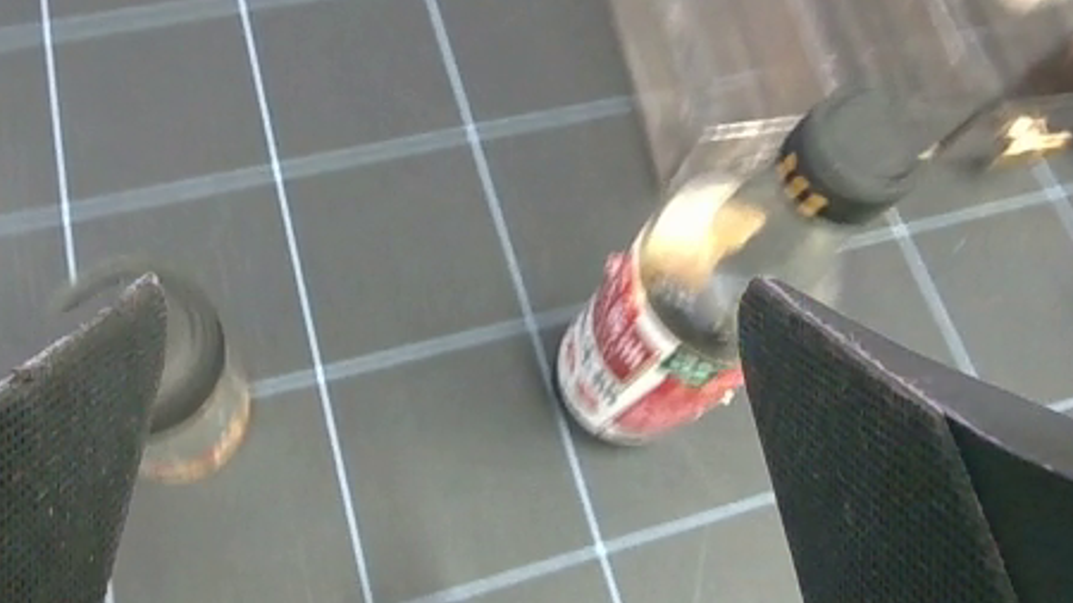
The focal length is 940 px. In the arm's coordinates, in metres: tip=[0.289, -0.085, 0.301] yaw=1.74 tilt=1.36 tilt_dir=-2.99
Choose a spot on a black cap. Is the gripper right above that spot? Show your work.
Black cap: at (847, 160)
Where the gripper would land: (389, 533)
Gap right in the picture ≈ 0.101 m
Gap up in the picture ≈ 0.056 m
Picture right, in the arm's axes = (cos(yaw), sin(yaw)) = (cos(1.74), sin(1.74)) = (-0.168, 0.986)
Picture up, in the arm's axes = (-sin(yaw), cos(yaw)) = (-0.986, -0.168)
Move = gap right * picture right + gap up * picture up = 0.101 * (-0.168, 0.986) + 0.056 * (-0.986, -0.168) = (-0.072, 0.090) m
Target = tip + move = (0.289, -0.085) + (-0.072, 0.090) = (0.217, 0.005) m
Distance to move = sqrt((-0.072)^2 + 0.090^2) = 0.115 m
Lined up (within 0.02 m)? 0.115 >= 0.02, so no
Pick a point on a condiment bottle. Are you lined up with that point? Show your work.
Condiment bottle: at (647, 363)
Where the gripper would land: (389, 533)
Gap right in the picture ≈ 0.085 m
Gap up in the picture ≈ 0.042 m
Picture right, in the arm's axes = (cos(yaw), sin(yaw)) = (cos(1.74), sin(1.74)) = (-0.168, 0.986)
Picture up, in the arm's axes = (-sin(yaw), cos(yaw)) = (-0.986, -0.168)
Move = gap right * picture right + gap up * picture up = 0.085 * (-0.168, 0.986) + 0.042 * (-0.986, -0.168) = (-0.056, 0.077) m
Target = tip + move = (0.289, -0.085) + (-0.056, 0.077) = (0.233, -0.008) m
Distance to move = sqrt((-0.056)^2 + 0.077^2) = 0.095 m
Lined up (within 0.02 m)? 0.095 >= 0.02, so no
